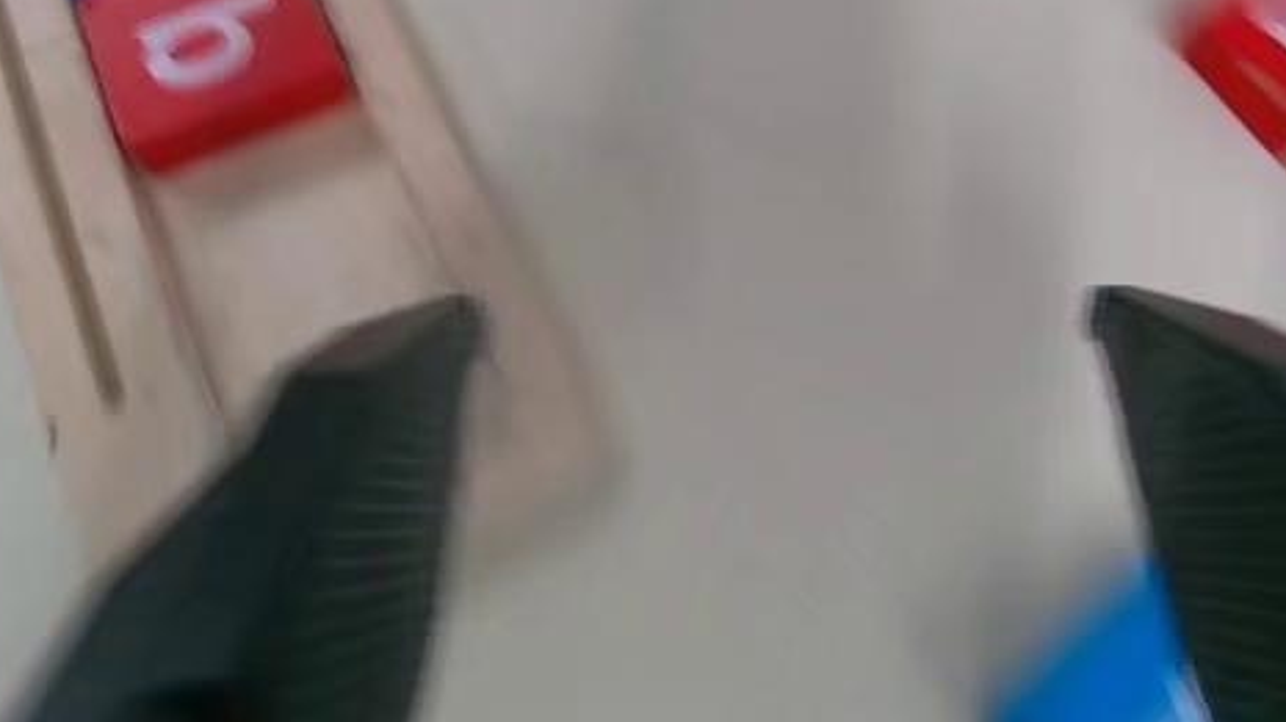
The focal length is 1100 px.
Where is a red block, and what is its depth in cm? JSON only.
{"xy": [211, 45], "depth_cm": 17.2}
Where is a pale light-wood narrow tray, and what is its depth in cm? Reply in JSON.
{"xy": [167, 291], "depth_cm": 15.7}
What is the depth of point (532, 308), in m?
0.16
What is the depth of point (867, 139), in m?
0.18
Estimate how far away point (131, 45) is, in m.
0.17
